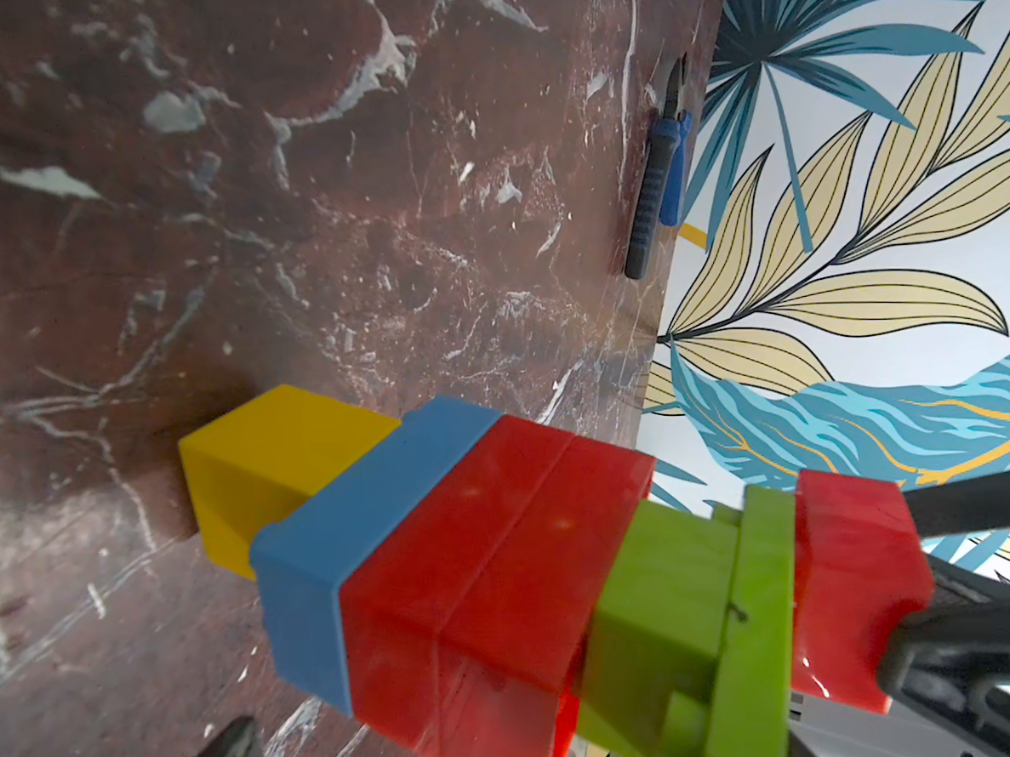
Between the red block at pixel (860, 561) and the yellow brick at pixel (288, 441), the greater distance from the camera belongs to the yellow brick.
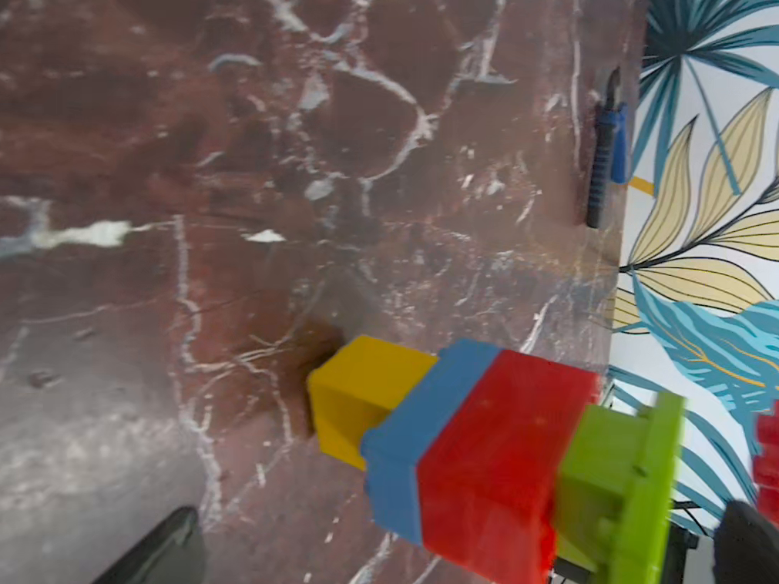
Between the yellow brick at pixel (366, 378) and the red block at pixel (489, 465), the greater distance from the camera belongs to the yellow brick.
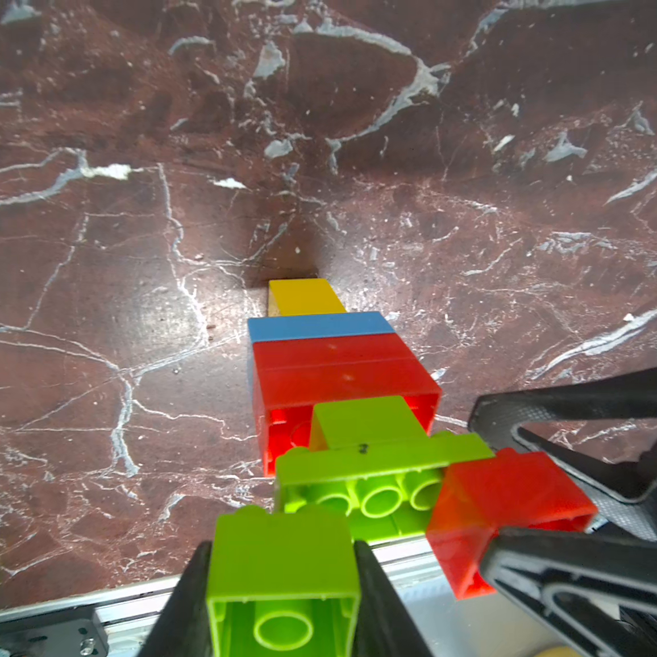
Between the lime green lego brick at pixel (371, 420) and the yellow brick at pixel (296, 296), the greater distance from the camera belongs to the yellow brick.
